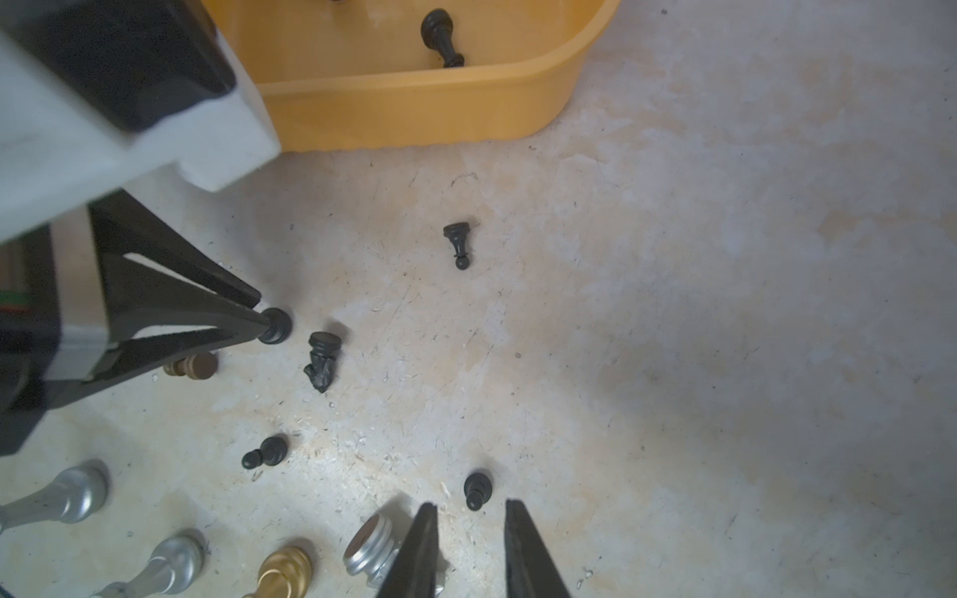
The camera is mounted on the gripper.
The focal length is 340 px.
[INFO] the small black pawn seen at [456, 231] horizontal side vs hand: Left
[INFO] the small black pawn seen at [456, 231] vertical offset from gripper line, end-effector frame: Up 1.6 inches
[INFO] TCP to the small black pawn seen at [456, 231] along tool axis: 4.9 inches
